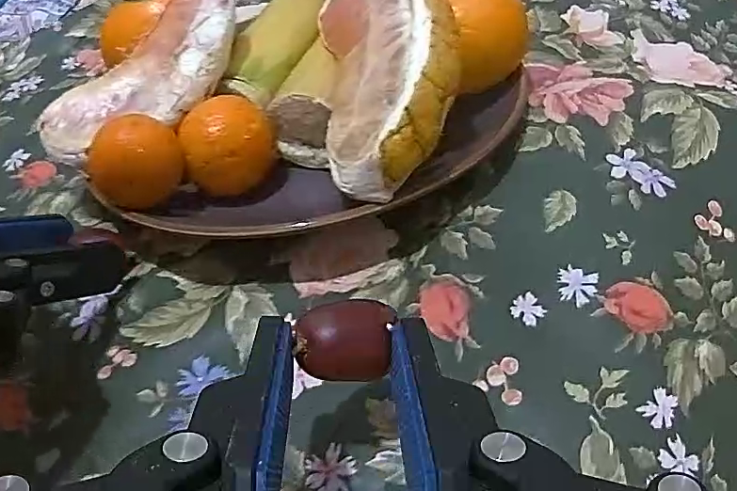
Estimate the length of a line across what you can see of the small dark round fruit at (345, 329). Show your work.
Actual span ≈ 1.8 cm
Edge pixels: (345, 300), (345, 380)
Apparent span = 380 - 300 = 80 px
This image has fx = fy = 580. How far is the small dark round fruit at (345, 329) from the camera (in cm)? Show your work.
Distance from the camera = focal length · actual span / apparent span = 580 · 1.8 / 80 = 13.1 cm
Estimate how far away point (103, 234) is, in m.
0.223
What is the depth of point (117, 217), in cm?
23.2
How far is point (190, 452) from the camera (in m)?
0.077
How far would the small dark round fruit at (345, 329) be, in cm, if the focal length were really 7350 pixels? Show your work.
Distance from the camera = focal length · actual span / apparent span = 7350 · 1.8 / 80 = 165.4 cm
